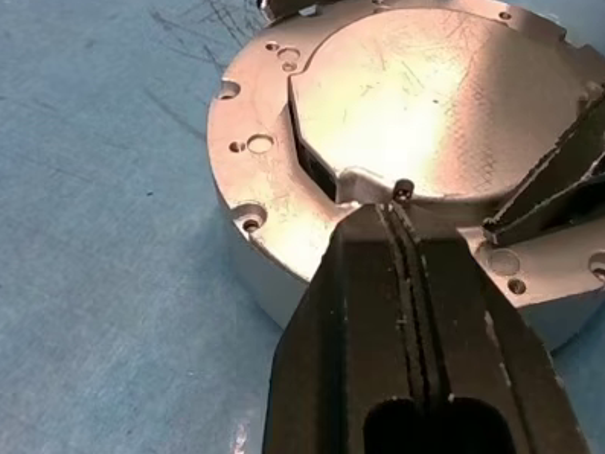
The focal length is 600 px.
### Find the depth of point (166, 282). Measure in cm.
14.0cm

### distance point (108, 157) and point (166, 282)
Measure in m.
0.045m

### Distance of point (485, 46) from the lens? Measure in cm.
13.0cm

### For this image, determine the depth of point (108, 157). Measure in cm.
16.3cm

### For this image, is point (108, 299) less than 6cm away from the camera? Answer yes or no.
no

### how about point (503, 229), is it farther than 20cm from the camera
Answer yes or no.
no

